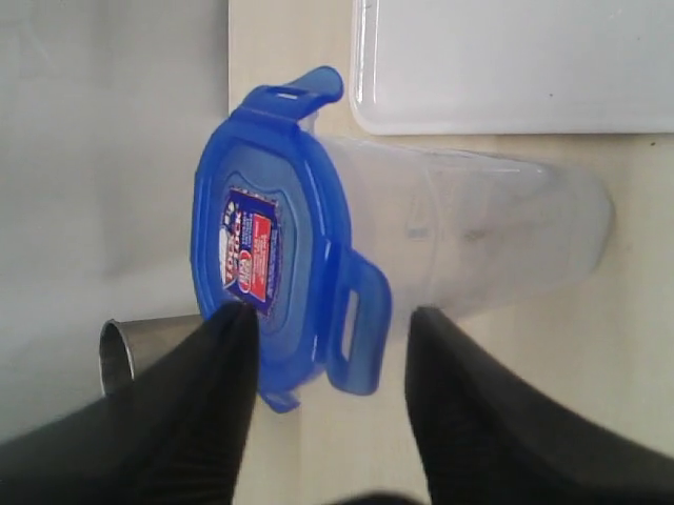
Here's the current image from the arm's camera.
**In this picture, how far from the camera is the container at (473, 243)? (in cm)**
17.8

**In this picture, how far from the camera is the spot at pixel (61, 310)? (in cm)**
46.9

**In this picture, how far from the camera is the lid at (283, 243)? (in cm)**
14.0

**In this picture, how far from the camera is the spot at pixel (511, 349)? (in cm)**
28.8

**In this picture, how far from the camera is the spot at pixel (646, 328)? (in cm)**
23.2

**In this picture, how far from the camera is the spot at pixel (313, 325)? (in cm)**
13.1

